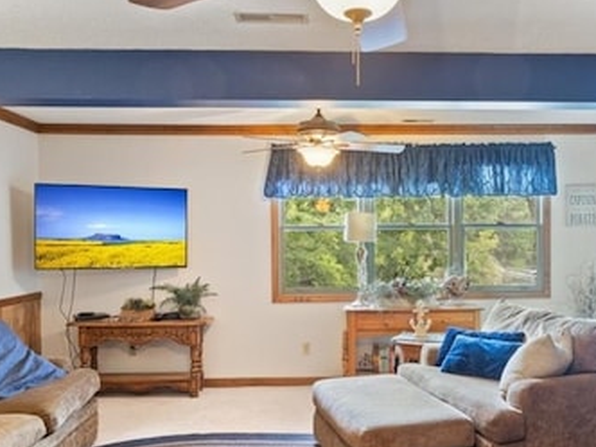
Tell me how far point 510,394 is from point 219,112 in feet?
10.9

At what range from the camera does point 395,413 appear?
128 inches

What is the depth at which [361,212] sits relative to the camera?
5.84 meters

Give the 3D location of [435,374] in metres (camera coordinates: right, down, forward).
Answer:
(0.90, 0.99, 4.02)

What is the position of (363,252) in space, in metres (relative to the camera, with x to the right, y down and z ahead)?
(0.63, 0.28, 6.00)

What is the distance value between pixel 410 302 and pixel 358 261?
0.75 meters

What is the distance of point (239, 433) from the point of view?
14.3ft

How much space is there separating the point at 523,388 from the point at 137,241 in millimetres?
3642

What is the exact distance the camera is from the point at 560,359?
3.28 metres

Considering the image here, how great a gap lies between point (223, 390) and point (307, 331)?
94 cm

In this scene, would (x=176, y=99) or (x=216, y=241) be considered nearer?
(x=176, y=99)

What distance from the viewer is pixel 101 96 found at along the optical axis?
3.60m

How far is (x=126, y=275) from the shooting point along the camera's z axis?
5909 mm

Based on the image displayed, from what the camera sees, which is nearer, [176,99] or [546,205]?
[176,99]

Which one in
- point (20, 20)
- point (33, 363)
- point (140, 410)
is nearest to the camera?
point (20, 20)

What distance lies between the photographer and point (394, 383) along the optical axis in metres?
3.93

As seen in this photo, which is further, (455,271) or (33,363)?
(455,271)

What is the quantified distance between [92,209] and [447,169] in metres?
3.21

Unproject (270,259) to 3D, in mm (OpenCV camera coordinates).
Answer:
(-254, 347, 5974)

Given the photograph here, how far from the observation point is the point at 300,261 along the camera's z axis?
602cm

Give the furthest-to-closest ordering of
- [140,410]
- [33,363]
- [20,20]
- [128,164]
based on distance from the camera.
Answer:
[128,164], [140,410], [33,363], [20,20]

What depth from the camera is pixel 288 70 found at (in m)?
3.59

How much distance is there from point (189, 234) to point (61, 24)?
298cm
